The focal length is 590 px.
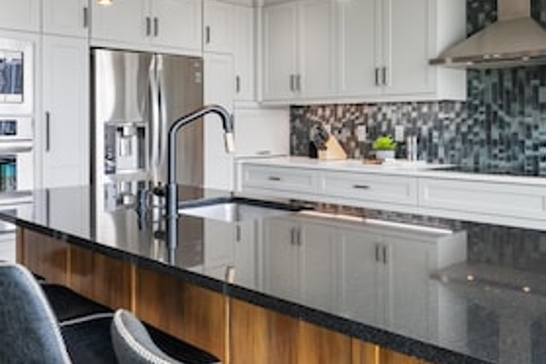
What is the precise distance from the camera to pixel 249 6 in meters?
5.14

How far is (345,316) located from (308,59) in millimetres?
4017

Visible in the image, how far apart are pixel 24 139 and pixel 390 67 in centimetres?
248

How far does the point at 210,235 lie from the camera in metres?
1.74

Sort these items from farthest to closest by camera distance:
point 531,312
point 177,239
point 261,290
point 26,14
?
point 26,14, point 177,239, point 261,290, point 531,312

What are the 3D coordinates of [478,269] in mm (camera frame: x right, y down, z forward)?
(452, 189, 1275)

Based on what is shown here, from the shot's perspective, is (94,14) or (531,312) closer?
(531,312)

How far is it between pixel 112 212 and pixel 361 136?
3.06 metres

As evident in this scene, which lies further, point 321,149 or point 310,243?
point 321,149

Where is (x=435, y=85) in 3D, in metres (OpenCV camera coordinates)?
(1.12, -0.66, 3.92)

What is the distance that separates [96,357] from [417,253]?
0.87 meters

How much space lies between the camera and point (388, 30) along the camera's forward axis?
4173mm

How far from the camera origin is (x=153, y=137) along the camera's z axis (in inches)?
178

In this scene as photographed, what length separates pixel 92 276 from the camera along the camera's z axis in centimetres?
228

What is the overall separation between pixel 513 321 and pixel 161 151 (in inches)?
151

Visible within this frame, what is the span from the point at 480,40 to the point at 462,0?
541 mm

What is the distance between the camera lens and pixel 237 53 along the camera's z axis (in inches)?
200

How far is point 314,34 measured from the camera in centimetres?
474

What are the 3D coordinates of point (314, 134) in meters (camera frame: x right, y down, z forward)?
(0.38, -0.43, 5.21)

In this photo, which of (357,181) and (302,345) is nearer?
(302,345)

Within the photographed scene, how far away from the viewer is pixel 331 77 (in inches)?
183

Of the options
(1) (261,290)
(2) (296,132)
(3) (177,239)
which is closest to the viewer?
(1) (261,290)

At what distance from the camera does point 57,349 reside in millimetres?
1359
